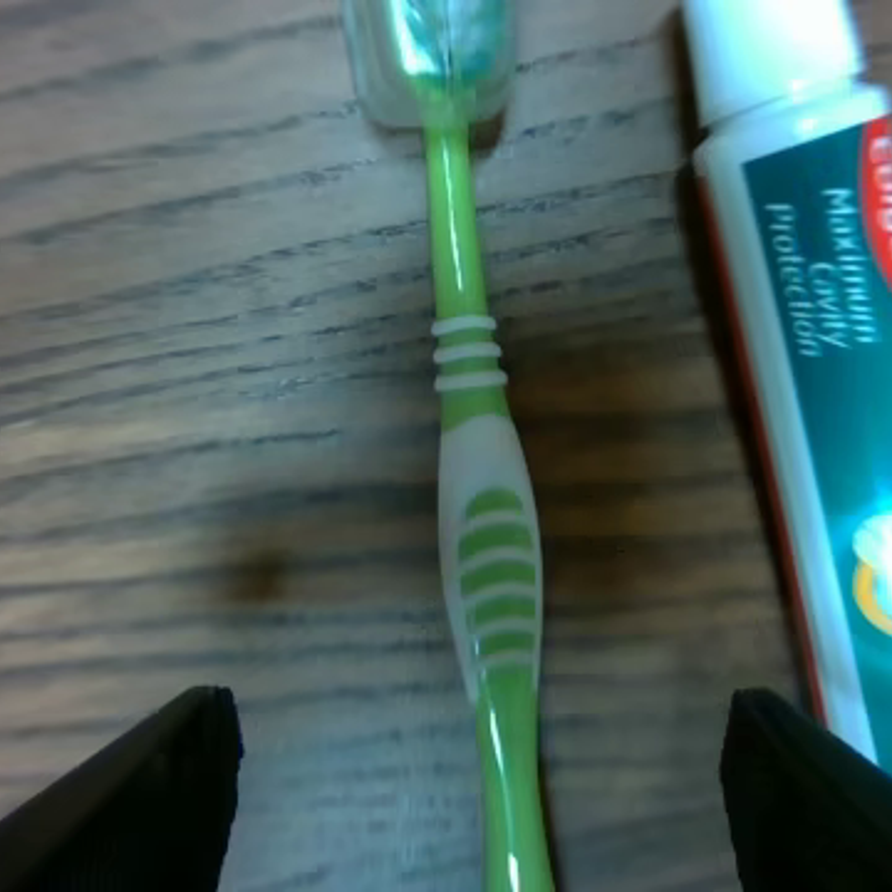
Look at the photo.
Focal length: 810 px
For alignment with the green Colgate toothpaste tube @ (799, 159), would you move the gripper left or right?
right

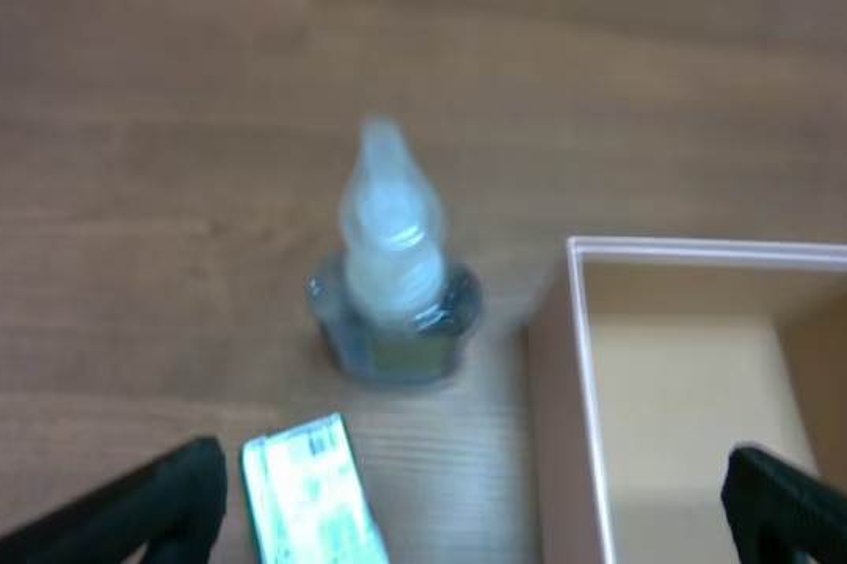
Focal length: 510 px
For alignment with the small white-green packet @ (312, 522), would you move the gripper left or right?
left

